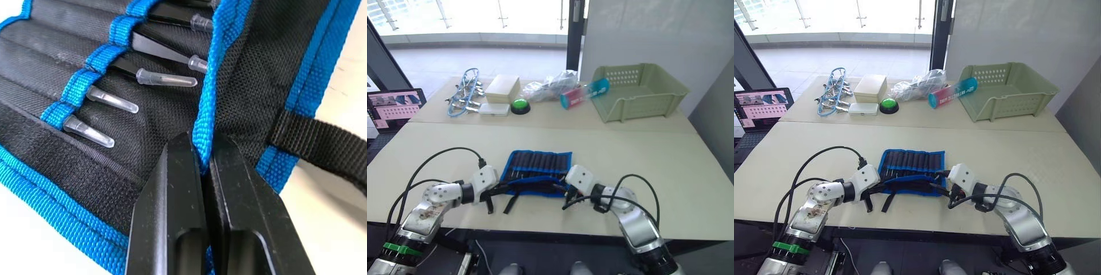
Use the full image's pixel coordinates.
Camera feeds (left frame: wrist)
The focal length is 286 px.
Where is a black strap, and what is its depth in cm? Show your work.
Pixel: (342, 156)
Edges: (337, 175), (360, 138)
Apparent span = √((360 − 337)² + (175 − 138)²) = 44 px
Physical span ≈ 1.4 cm
Distance from the camera = focal length × physical span / apparent span = 286 × 1.4 / 44 = 9.1 cm
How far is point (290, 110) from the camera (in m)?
0.101
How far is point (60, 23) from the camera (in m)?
0.144
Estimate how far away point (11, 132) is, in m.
0.118
